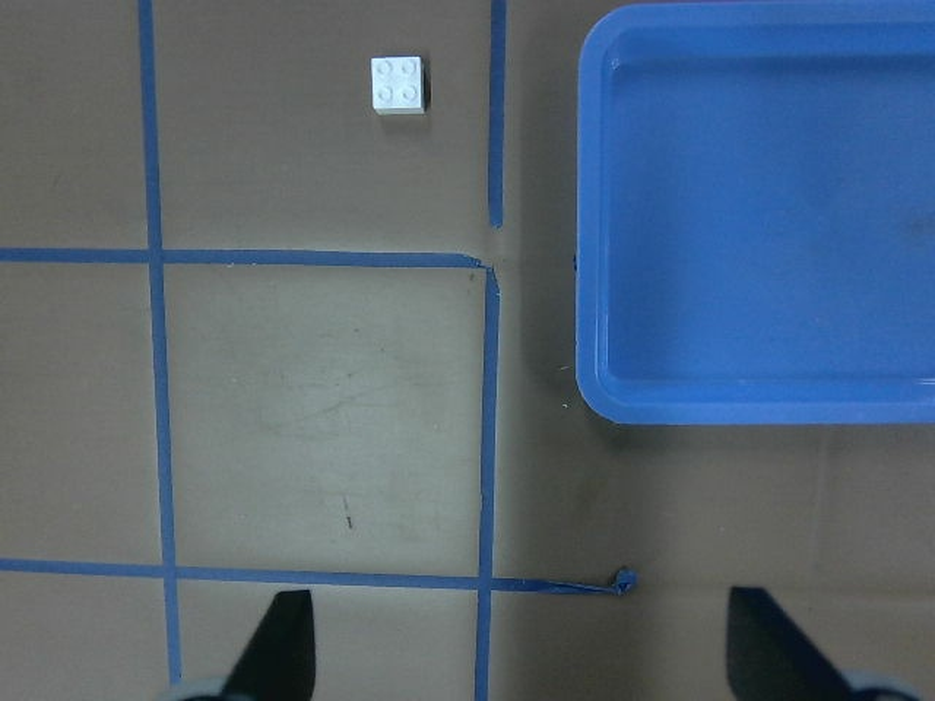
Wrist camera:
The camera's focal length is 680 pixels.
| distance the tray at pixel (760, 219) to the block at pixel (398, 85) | 10 in |
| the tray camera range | 18 in |
